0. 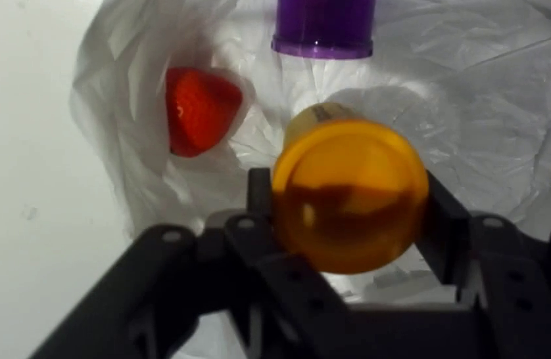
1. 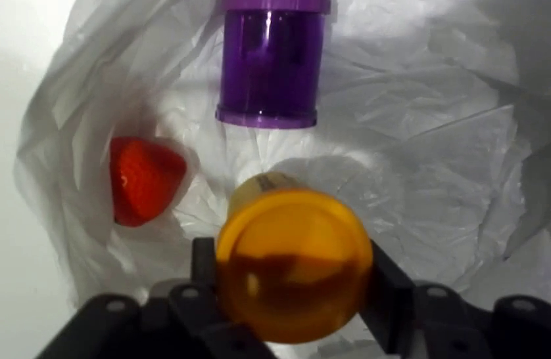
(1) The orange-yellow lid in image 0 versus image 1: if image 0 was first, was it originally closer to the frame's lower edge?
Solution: No
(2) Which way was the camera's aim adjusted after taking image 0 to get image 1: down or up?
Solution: Up
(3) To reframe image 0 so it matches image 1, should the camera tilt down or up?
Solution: Up
